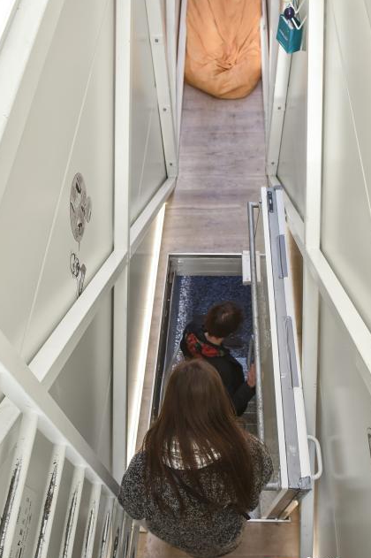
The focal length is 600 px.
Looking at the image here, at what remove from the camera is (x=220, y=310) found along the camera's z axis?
8.74 ft

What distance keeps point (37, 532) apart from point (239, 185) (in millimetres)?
3297

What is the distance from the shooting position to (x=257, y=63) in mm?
4841

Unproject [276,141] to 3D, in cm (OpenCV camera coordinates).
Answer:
(59, -88, 384)

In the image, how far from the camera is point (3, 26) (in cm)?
120

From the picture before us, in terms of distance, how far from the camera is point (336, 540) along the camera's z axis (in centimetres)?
224

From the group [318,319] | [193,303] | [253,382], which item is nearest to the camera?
[318,319]

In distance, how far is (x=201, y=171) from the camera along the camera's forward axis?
14.6 feet

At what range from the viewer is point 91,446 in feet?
7.49

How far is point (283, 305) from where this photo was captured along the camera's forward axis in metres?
2.25

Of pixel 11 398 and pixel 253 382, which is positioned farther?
pixel 253 382

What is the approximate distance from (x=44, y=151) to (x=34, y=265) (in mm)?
282

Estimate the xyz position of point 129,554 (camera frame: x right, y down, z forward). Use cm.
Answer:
(-23, 112, 248)

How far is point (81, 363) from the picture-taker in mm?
2051

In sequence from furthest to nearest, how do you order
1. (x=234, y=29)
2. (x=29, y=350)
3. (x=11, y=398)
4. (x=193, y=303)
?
(x=234, y=29) > (x=193, y=303) > (x=29, y=350) > (x=11, y=398)

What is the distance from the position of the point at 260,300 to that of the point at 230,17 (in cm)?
309

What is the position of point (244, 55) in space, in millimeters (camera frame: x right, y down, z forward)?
(481, -1830, 4906)

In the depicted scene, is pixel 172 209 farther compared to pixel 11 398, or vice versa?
pixel 172 209

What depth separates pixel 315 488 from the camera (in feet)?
9.09

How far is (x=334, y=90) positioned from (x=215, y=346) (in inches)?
48.5

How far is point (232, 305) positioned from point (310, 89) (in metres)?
0.96

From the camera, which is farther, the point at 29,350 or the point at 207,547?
the point at 207,547

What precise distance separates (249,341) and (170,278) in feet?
2.27
